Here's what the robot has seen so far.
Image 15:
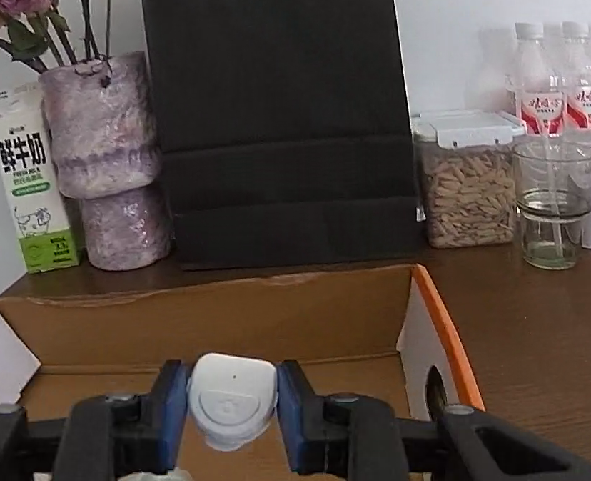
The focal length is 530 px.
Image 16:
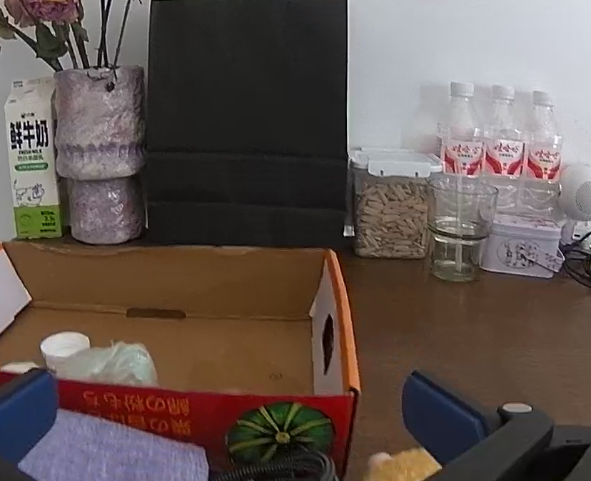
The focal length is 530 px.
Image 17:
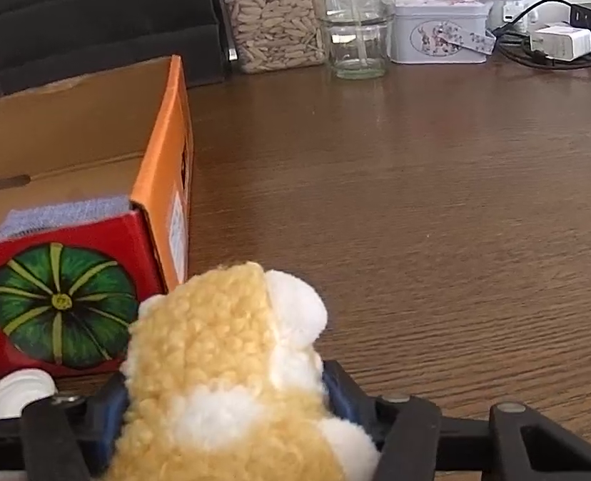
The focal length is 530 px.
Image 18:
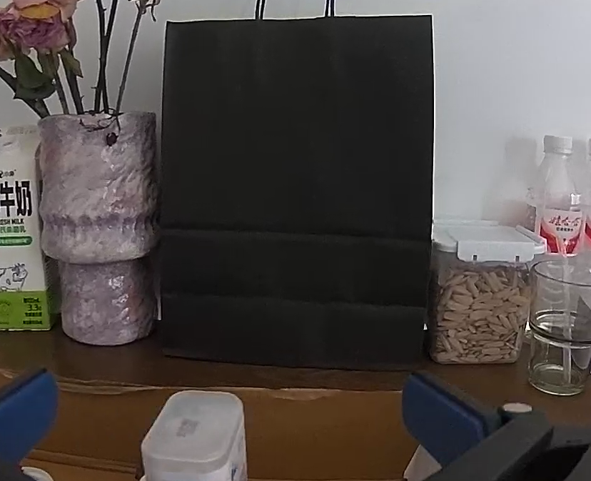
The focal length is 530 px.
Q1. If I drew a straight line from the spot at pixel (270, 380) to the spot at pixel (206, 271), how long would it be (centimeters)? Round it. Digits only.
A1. 12

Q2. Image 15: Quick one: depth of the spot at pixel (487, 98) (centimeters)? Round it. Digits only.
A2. 59

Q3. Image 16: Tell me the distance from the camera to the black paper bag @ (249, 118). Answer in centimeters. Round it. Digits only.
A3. 64

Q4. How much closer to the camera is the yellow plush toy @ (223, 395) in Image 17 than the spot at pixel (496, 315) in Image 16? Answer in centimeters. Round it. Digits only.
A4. 44

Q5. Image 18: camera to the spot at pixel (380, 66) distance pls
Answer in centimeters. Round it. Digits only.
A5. 45

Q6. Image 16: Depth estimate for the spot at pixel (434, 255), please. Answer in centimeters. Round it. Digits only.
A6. 63

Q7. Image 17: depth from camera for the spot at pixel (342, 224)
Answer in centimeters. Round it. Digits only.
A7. 28

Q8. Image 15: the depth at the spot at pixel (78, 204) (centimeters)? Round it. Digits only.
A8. 63

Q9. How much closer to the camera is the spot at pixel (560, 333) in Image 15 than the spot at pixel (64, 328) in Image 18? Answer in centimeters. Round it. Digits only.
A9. 17

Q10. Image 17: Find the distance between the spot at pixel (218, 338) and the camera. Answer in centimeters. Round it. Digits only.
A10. 10

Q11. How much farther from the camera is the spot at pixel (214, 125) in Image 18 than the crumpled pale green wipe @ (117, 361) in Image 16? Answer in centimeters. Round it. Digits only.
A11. 17

